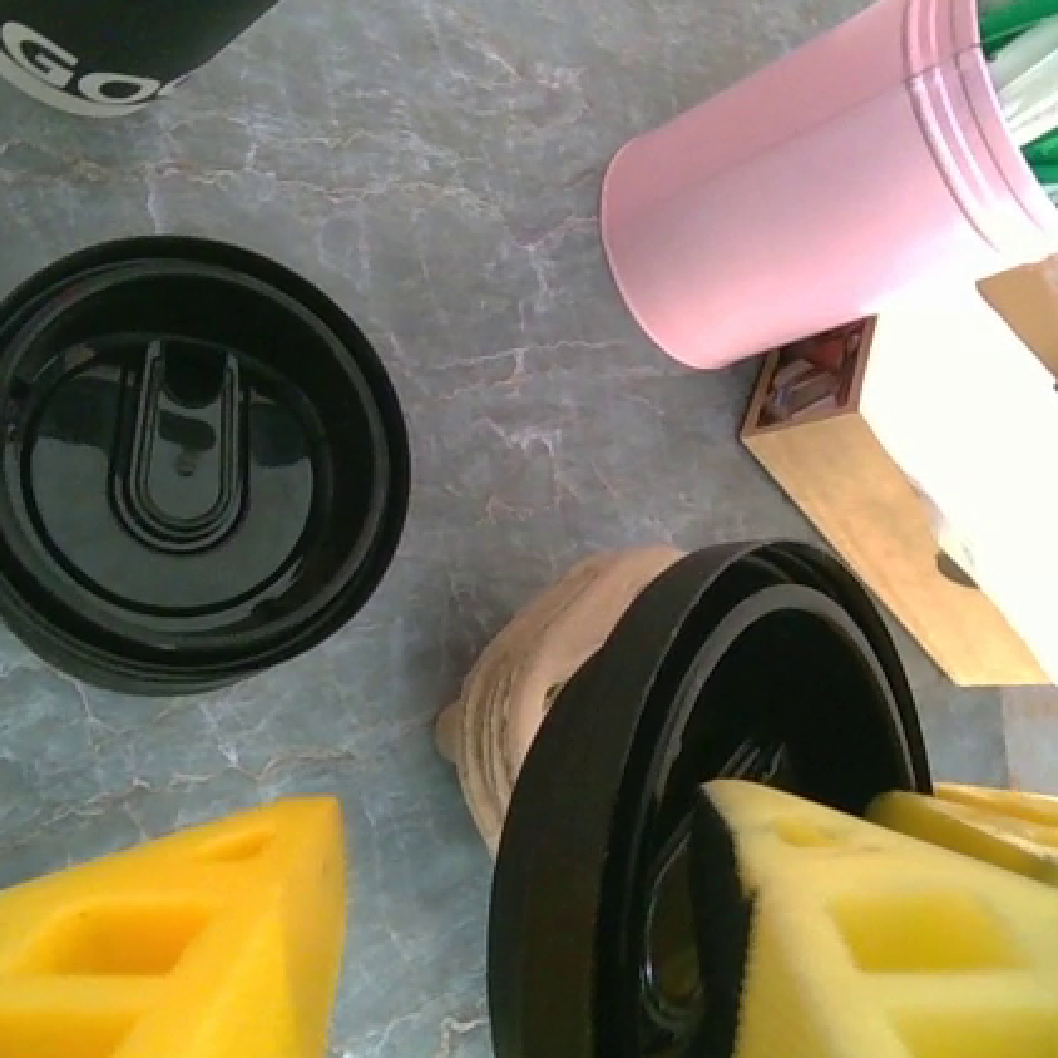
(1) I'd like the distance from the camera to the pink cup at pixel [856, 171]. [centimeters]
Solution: Its depth is about 32.0 centimeters.
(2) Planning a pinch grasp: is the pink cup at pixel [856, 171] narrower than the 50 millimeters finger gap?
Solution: Nope.
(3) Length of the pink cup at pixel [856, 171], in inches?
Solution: Best guess, 6.0 inches.
